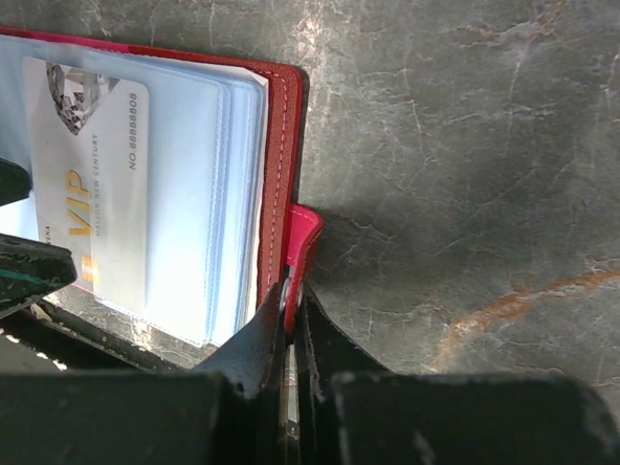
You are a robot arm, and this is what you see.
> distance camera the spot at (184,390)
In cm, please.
Approximately 3.3 centimeters.
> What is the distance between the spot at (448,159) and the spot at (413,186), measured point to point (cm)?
Approximately 1.2 centimeters.
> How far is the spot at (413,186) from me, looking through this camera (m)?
Approximately 0.130 meters.
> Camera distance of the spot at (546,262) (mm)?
Approximately 125 millimeters.
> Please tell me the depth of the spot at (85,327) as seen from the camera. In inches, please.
Approximately 8.4 inches.
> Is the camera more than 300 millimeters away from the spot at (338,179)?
No.
